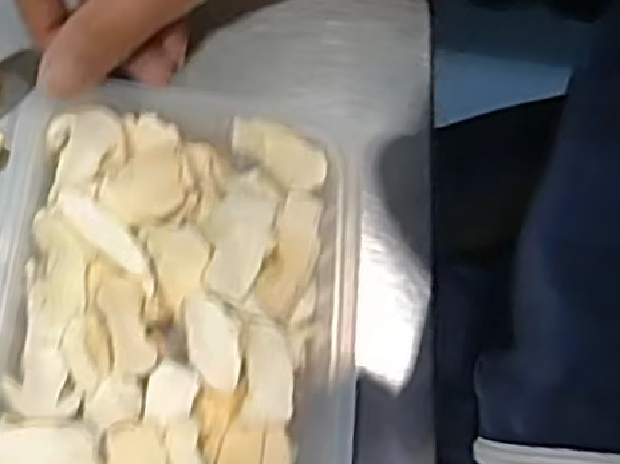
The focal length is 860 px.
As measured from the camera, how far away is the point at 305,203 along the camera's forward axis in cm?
32.4

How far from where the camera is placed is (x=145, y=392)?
285 mm

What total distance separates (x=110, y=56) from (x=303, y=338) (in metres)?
0.119

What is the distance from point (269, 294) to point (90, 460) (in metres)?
0.084

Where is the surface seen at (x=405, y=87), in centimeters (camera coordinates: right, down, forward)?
(3.6, -6.0, 37.4)

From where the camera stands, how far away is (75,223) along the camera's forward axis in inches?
11.81

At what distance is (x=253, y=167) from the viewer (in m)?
0.323

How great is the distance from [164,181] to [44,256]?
0.052 meters

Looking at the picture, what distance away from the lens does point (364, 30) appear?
1.244 ft

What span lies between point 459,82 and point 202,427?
0.431m

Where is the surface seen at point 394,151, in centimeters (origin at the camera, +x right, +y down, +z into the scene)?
(3.1, -3.2, 36.2)

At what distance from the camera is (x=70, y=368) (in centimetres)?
28.2

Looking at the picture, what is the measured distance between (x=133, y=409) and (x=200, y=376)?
2.6 cm

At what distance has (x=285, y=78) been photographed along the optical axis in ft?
1.185

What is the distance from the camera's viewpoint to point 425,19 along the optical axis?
1.278 ft

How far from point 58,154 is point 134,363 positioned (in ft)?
0.271

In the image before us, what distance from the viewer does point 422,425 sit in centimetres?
33.4

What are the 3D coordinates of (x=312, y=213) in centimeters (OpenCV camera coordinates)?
(-0.1, -0.7, 32.3)
